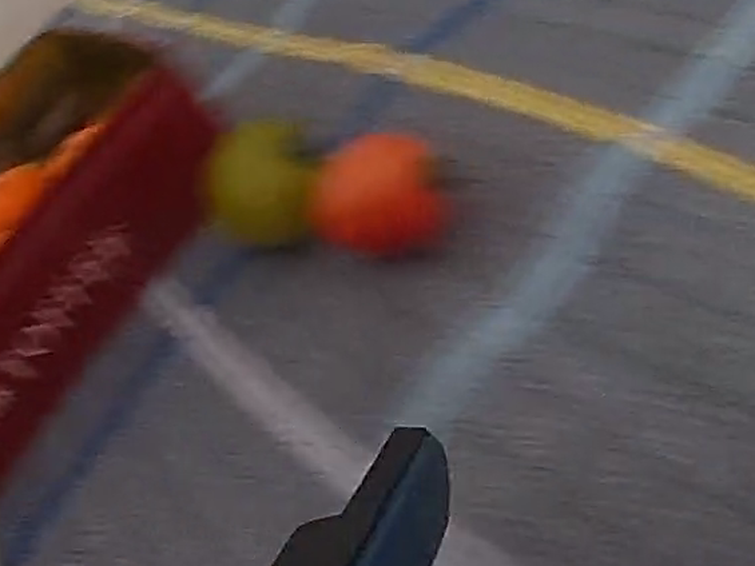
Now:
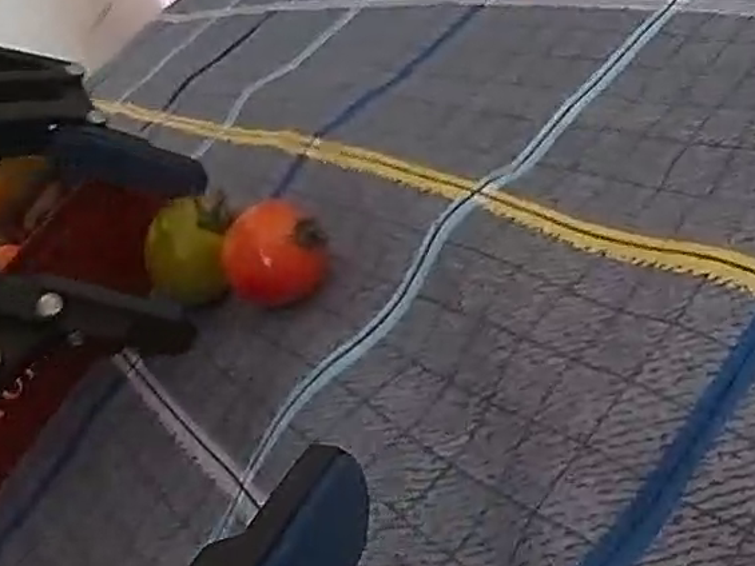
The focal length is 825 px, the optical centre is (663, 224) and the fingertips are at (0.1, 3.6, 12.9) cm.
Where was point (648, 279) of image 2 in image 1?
out of view
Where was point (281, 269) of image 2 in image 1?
[398, 214]
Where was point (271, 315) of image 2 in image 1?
[379, 269]
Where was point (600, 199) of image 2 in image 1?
out of view
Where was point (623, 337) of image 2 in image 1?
out of view
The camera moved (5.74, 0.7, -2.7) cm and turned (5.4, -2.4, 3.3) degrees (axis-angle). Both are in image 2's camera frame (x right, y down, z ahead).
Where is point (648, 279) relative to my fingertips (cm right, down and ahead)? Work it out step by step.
Same point in image 1: out of view, so can't triangulate
Depth ~ 19.8 cm
Right of the camera = (x - centre x) * depth / focal length = (648 - 663) * 19.8 / 825 = -0.4 cm
Down from the camera = (y - centre y) * depth / focal length = (279 - 224) * 19.8 / 825 = 1.3 cm
From the fingertips = (right, down, depth) - fingertips = (-0.4, 1.3, 19.8) - (0.1, 3.6, 12.9) = (-0.5, -2.3, 6.9) cm
Is that point where the fingertips would close? no
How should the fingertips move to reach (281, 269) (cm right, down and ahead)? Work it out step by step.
Same point in image 1: (398, 214)
Lens distortion: too large to triangulate
Depth ~ 22.6 cm
Right of the camera ~ -11.4 cm
Down from the camera ~ 1.3 cm
From the fingertips = (right, down, depth) - fingertips = (-11.4, 1.3, 22.6) - (0.1, 3.6, 12.9) = (-11.5, -2.3, 9.7) cm
Is that point where the fingertips would close? no
